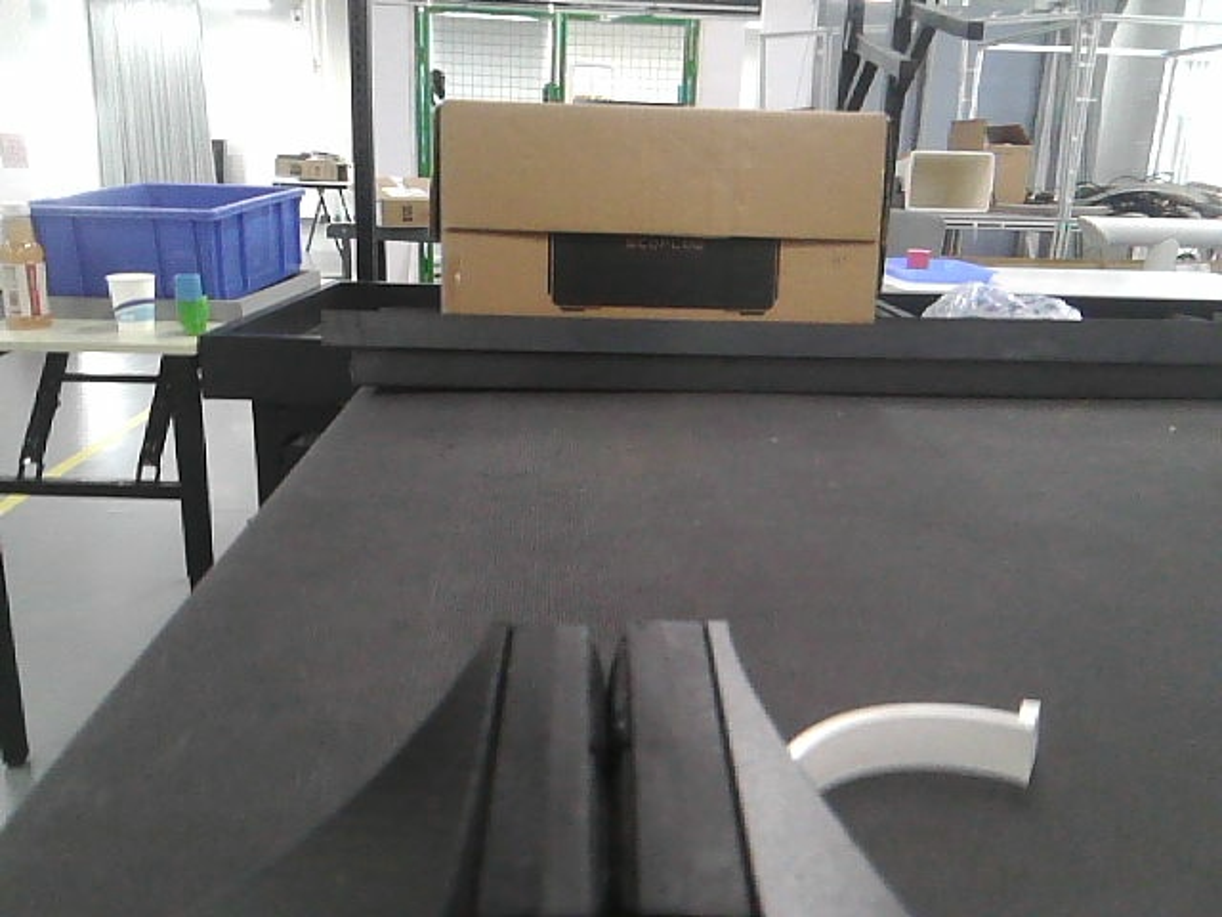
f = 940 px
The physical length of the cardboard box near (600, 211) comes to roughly 0.452 m.
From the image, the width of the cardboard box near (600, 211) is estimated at 0.215 m.
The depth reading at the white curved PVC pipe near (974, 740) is 0.390 m.
